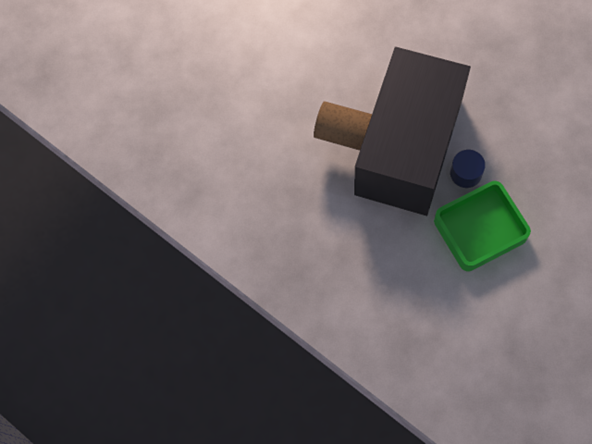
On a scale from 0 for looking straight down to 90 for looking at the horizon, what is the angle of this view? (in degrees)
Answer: Around 20°
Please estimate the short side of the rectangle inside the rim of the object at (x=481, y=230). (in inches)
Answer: Around 2.2 inches
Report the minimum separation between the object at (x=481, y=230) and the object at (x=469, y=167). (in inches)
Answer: Around 0.3 inches
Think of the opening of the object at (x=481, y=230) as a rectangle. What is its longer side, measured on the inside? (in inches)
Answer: Around 2.5 inches
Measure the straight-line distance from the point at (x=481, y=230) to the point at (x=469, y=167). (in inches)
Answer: Around 2.4 inches
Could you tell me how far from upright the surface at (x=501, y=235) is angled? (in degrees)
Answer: Around 90°
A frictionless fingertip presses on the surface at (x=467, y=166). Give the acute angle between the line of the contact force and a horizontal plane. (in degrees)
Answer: Around 90°
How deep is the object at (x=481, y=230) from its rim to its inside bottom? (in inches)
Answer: Around 0.6 inches
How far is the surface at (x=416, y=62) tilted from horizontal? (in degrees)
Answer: Around 0°
